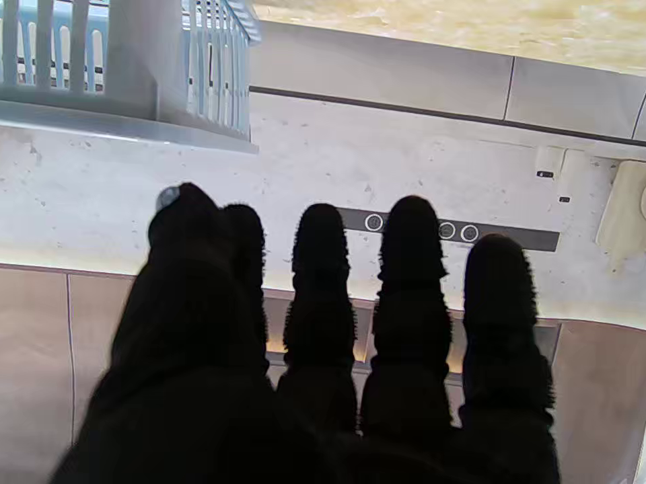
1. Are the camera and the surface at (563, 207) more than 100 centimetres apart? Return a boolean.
False
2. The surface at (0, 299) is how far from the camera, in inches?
26.8 inches.
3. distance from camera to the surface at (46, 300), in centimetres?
67.9 centimetres.
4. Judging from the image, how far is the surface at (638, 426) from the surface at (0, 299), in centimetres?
122.4 centimetres.
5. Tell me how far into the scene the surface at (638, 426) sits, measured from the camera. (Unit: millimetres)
672 millimetres.
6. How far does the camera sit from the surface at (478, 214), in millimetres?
607 millimetres.
